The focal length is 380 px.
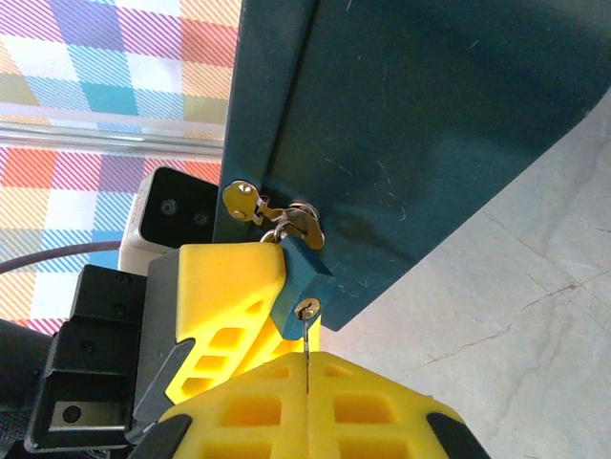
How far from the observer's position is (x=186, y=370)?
0.385ft

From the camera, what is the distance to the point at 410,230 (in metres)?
0.126

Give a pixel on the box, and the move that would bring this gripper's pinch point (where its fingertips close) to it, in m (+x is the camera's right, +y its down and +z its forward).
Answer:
(430, 123), offset (0.031, -0.062, 0.002)

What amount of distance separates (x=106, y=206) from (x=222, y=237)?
29.38 inches

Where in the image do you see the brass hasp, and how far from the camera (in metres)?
(253, 203), 0.126 metres

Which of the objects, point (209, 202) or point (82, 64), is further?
point (82, 64)

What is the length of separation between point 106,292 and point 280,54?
0.120 m

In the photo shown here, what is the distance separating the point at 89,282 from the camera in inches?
5.96

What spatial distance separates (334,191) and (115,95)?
0.730 m

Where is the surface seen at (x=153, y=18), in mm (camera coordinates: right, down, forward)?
(-218, -312, 547)

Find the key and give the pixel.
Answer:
(306, 345)

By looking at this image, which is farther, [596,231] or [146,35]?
[146,35]

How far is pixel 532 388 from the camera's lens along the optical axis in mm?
152

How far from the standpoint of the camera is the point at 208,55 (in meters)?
0.619

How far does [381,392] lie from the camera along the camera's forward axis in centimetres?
7.1

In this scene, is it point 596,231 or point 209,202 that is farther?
point 209,202

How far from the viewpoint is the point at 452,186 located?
0.109 metres

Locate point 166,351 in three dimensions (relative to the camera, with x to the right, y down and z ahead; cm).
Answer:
(-4.1, 3.6, 11.3)

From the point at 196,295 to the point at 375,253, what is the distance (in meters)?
0.065

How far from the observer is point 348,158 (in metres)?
0.108
